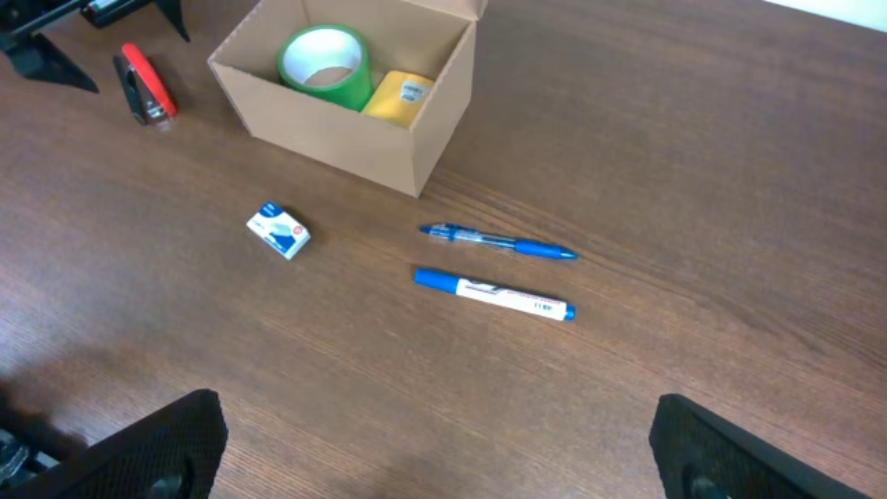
* **fingertip plane to the cardboard box seen at (417, 32):** 40.4cm
* **the cardboard box seen at (417, 32) side-to-side offset relative to the gripper:** 2.4cm to the left
* **camera-to-pen seen at (546, 307) distance:** 37.9cm
* **the pen seen at (546, 307) L/R of the fingertips:** right
